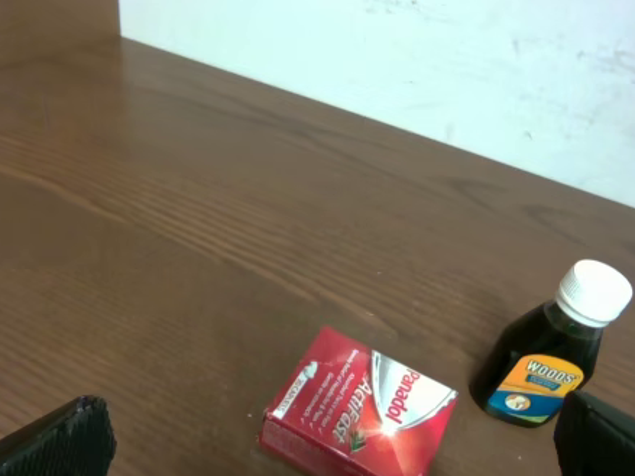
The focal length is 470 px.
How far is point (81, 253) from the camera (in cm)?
33.8
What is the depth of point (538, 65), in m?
0.520
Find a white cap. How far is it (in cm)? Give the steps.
Pixel: (595, 292)
Edges: (576, 320), (611, 267)
Size in the image = sqrt((611 - 576)^2 + (320 - 267)^2) = 64 px
Real size: about 3.3 cm
Distance = focal length * real size / size in the image = 470 * 3.3 / 64 = 24.2 cm
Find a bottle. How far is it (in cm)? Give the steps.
Pixel: (540, 365)
Edges: (525, 316), (589, 377)
Size in the image = sqrt((589 - 525)^2 + (377 - 316)^2) = 88 px
Real size: about 4.7 cm
Distance = focal length * real size / size in the image = 470 * 4.7 / 88 = 25.1 cm
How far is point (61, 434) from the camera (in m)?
0.078
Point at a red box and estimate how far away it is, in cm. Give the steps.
Pixel: (356, 415)
Edges: (286, 385), (431, 459)
Size in the image = sqrt((431 - 286)^2 + (459 - 385)^2) = 163 px
Real size: about 8.2 cm
Distance = focal length * real size / size in the image = 470 * 8.2 / 163 = 23.6 cm
